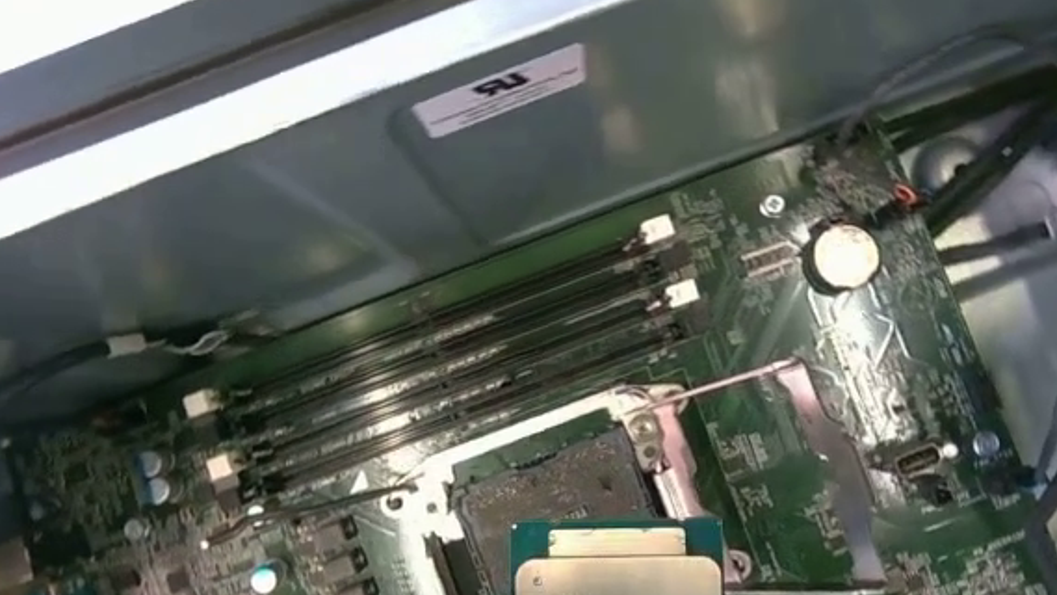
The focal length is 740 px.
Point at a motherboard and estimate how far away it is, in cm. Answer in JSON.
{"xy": [740, 348], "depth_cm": 23.5}
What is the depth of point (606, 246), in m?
0.234
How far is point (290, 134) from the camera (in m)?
0.093
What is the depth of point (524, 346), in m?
0.234
